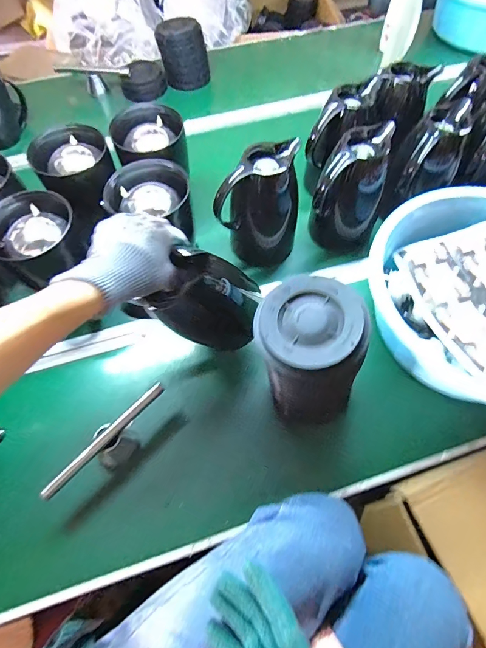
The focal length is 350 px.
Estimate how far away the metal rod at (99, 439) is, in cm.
49.0
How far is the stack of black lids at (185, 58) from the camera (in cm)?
96.7
